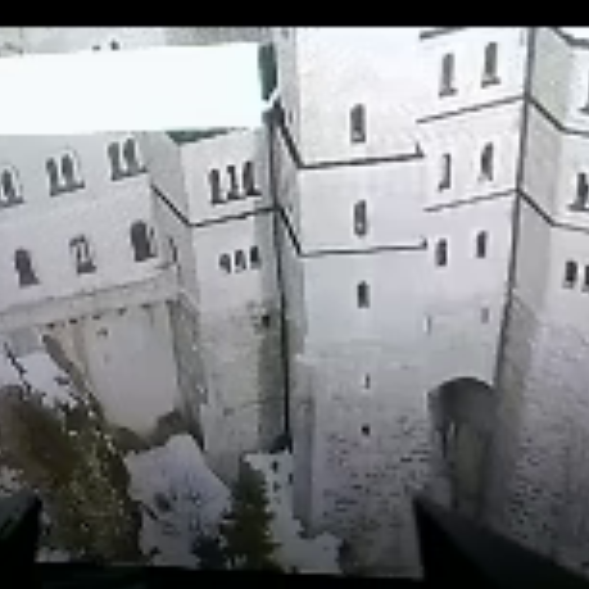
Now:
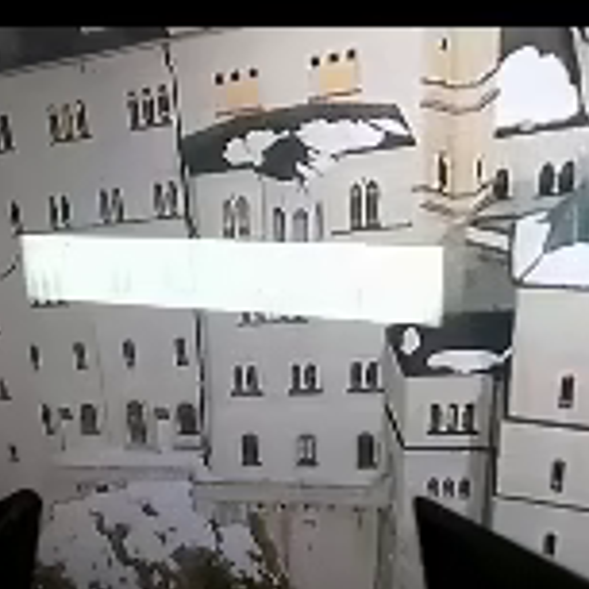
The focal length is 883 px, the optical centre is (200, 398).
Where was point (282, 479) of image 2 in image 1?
[65, 292]
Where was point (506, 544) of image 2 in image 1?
on the gripper
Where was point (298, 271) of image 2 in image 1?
[41, 54]
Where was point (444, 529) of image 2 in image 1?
on the gripper
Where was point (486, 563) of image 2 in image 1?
on the gripper
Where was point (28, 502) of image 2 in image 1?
on the gripper
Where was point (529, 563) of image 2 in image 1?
on the gripper
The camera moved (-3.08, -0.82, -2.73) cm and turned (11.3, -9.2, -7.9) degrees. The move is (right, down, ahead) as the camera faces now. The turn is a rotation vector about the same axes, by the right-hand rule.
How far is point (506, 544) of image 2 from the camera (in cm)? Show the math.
Same point in image 1: it moves with the camera, so can't triangulate
Estimated depth ≈ 14.2 cm
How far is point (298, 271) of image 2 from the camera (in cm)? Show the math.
Same point in image 1: (41, 54)
Lens distortion: small
Corrected for the turn = (41, 54) rotated by (-11.3, 9.2, 7.9) degrees = (223, 237)
Disparity in x = 223 - 298 = -75 px
Pixels from centre = 223 - 200 = 23 px
Depth = (focal length · move right - pixels from centre · move ahead) / disparity = (883 · (-3.08) - 23 · (-2.73)) / (-75) = (-2719.64 - (-62.79)) / (-75) = -2656.85 / (-75) = 35.4 cm
